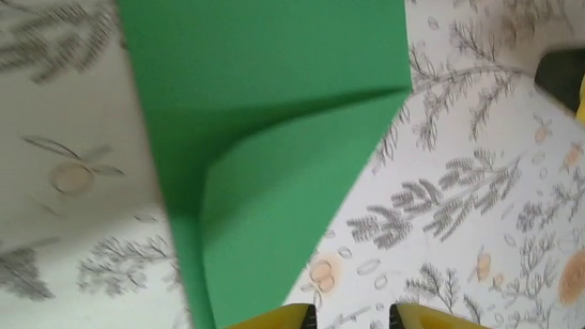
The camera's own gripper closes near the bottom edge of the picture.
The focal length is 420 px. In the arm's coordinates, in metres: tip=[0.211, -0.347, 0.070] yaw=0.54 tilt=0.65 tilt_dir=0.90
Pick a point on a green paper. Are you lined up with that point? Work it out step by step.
Green paper: at (262, 19)
Going straight down, the gripper lands at: (254, 240)
Gap right in the picture ≈ 0.007 m
Gap up in the picture ≈ 0.070 m
Picture right, in the arm's axes = (cos(yaw), sin(yaw)) = (cos(0.54), sin(0.54)) = (0.858, 0.514)
Picture up, in the arm's axes = (-sin(yaw), cos(yaw)) = (-0.514, 0.858)
Move = gap right × picture right + gap up × picture up = 0.007 × (0.858, 0.514) + 0.070 × (-0.514, 0.858) = (-0.030, 0.064) m
Goal = tip + move = (0.211, -0.347) + (-0.030, 0.064) = (0.181, -0.283) m
Length of the move = √((-0.030)² + 0.064²) = 0.071 m
Lined up (within 0.02 m)? 0.071 ≥ 0.02, so no
